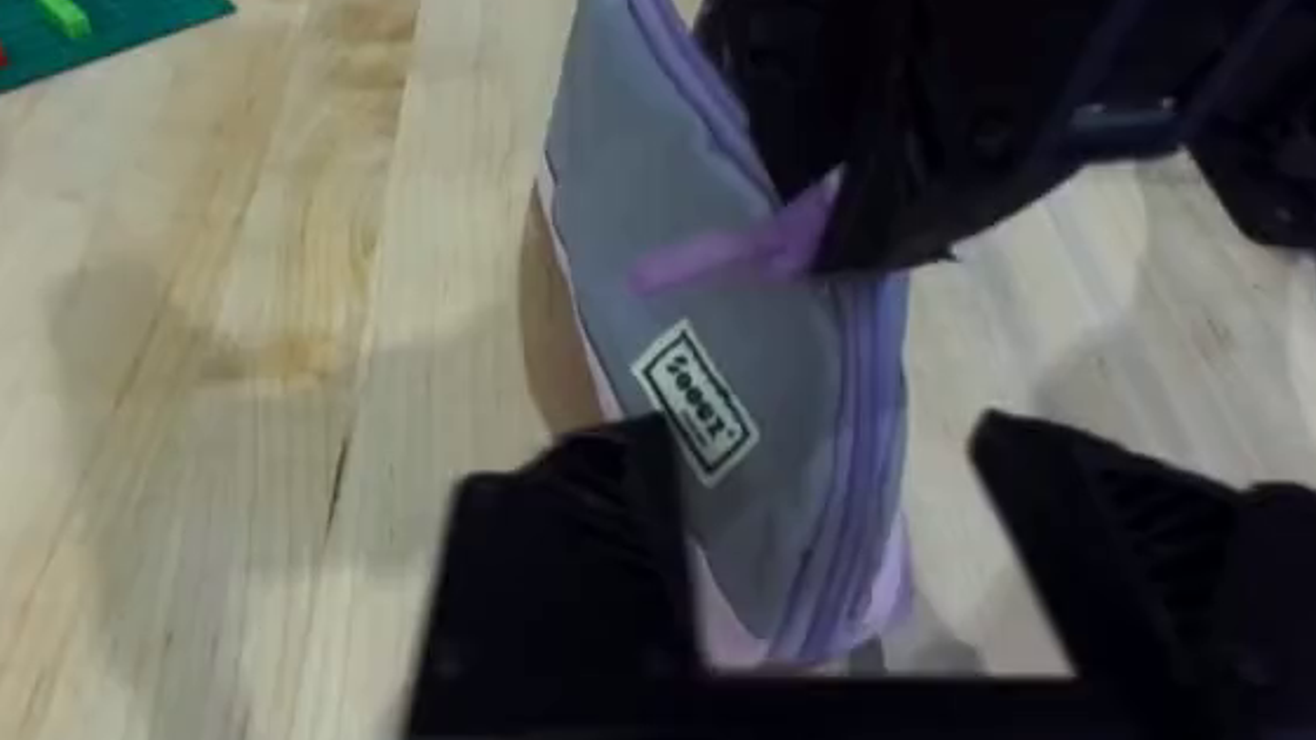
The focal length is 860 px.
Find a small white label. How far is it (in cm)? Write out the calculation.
Position in the image: (675, 370)
Edges: (656, 341), (735, 463)
Size in pixels = √((735 - 656)² + (463 - 341)²) = 145 px
True size ≈ 3.8 cm
Depth = focal length × true size / size in pixels = 860 × 3.8 / 145 = 22.5 cm
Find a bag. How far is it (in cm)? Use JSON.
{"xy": [734, 344], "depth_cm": 21.5}
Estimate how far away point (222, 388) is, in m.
0.26
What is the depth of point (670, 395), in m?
0.23
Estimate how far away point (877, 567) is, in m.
0.21
